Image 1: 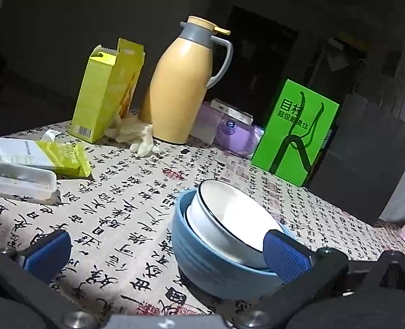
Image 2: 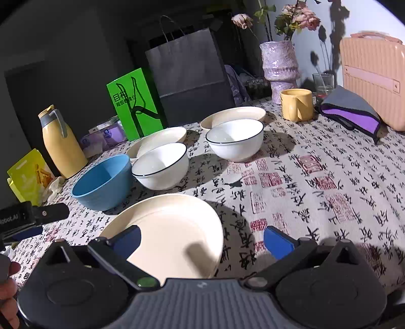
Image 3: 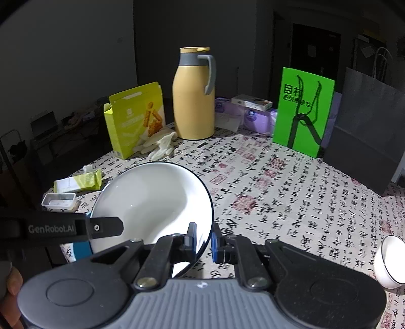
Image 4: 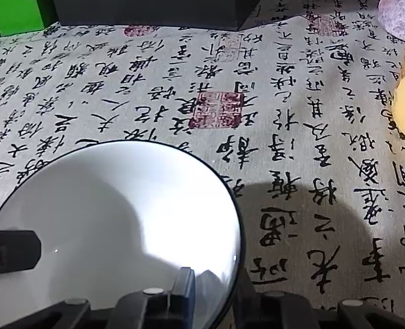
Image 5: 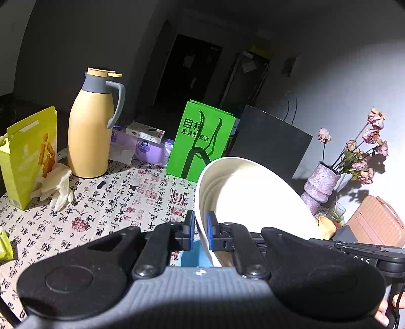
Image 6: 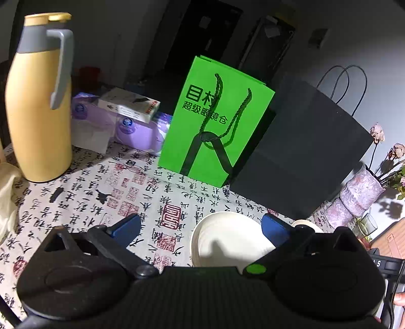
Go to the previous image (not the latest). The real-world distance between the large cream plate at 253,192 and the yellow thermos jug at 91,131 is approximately 44.3 cm.
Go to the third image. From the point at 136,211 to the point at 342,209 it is 47.2 cm.
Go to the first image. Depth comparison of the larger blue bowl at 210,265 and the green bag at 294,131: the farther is the green bag.
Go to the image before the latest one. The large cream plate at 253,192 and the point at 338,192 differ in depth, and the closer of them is the large cream plate at 253,192.
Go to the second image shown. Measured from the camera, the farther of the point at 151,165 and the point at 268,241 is the point at 151,165.
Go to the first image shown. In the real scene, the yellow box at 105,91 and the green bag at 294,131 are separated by 58.1 cm, point to point.
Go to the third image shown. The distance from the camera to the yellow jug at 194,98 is 55.6 cm.
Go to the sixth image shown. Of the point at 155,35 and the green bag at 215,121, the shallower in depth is the green bag at 215,121.
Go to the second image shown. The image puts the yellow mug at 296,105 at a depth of 41.3 cm.
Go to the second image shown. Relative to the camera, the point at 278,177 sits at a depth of 30.4 cm.
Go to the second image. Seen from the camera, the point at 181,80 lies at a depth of 61.1 cm.
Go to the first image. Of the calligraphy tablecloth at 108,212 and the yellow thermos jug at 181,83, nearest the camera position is the calligraphy tablecloth.
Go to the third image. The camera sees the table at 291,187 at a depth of 45.4 cm.
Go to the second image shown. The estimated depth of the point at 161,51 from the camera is 55.9 cm.
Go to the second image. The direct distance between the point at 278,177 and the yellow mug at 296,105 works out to 24.7 cm.
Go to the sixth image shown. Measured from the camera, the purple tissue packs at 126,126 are 43.6 cm away.
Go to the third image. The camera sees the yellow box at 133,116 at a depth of 52.9 cm.
